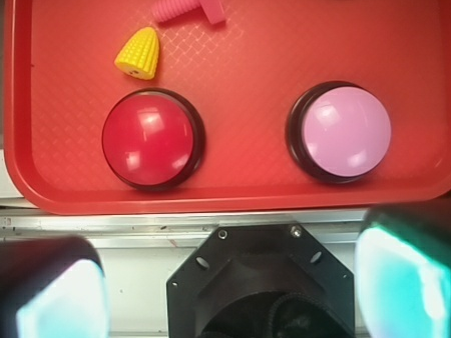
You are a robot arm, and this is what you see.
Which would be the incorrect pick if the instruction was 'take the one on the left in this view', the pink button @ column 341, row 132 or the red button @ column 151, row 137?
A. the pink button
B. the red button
A.

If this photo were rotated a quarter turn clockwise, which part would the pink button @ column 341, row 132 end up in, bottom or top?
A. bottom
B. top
A.

